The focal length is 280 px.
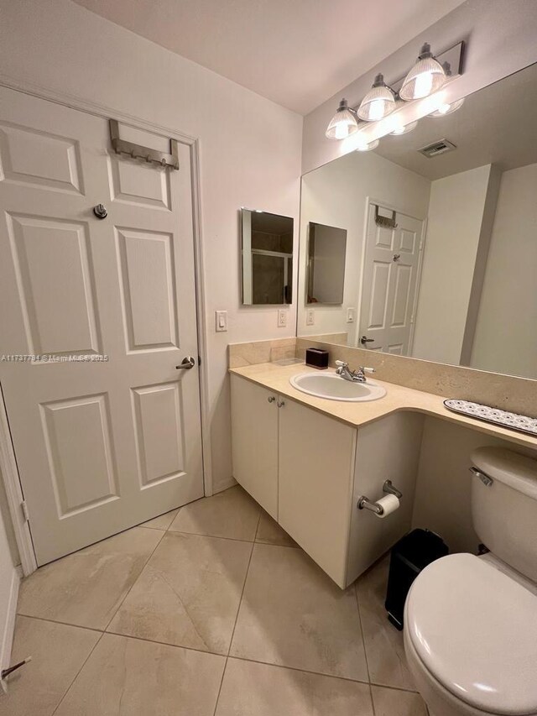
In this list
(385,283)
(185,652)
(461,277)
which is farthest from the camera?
(385,283)

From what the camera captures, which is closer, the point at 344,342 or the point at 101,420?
the point at 101,420

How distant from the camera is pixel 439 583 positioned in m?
0.81

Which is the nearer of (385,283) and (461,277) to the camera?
(461,277)

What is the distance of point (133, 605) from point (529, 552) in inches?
56.8

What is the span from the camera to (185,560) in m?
1.33

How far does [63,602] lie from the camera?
114 cm

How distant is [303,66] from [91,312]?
4.99 ft

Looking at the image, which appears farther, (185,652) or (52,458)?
(52,458)

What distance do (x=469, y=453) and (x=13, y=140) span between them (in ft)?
7.18

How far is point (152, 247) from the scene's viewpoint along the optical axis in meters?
1.33

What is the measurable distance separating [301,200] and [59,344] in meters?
1.58

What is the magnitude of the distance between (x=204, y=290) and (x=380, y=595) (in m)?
1.64

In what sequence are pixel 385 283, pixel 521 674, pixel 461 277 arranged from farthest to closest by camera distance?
pixel 385 283, pixel 461 277, pixel 521 674

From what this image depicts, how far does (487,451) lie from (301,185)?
1737 mm

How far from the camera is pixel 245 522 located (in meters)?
1.56

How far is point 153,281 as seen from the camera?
4.46ft

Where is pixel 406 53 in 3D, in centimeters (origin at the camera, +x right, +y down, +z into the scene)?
(59, -129, 117)

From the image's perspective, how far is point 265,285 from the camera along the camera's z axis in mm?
1712

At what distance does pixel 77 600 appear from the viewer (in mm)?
1149

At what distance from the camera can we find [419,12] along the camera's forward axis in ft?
3.42

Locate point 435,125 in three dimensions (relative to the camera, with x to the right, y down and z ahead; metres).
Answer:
(0.71, -0.99, 1.17)

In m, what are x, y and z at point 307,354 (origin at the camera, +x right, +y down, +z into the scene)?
(0.24, -0.02, 1.73)
